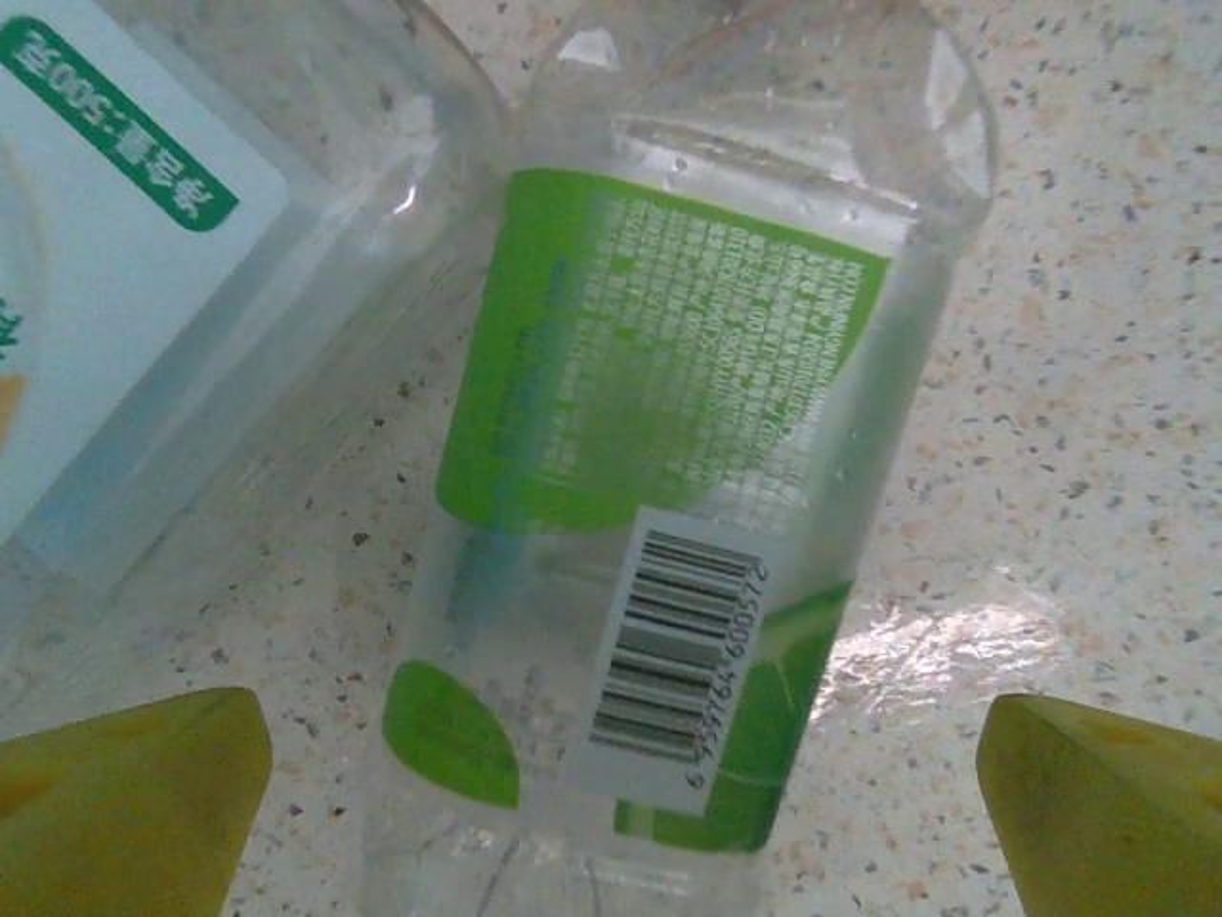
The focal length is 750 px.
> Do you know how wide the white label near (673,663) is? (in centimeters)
It's about 1.7 centimeters across.
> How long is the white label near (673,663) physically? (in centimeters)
Approximately 3.3 centimeters.
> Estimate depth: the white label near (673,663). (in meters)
Around 0.082 meters.
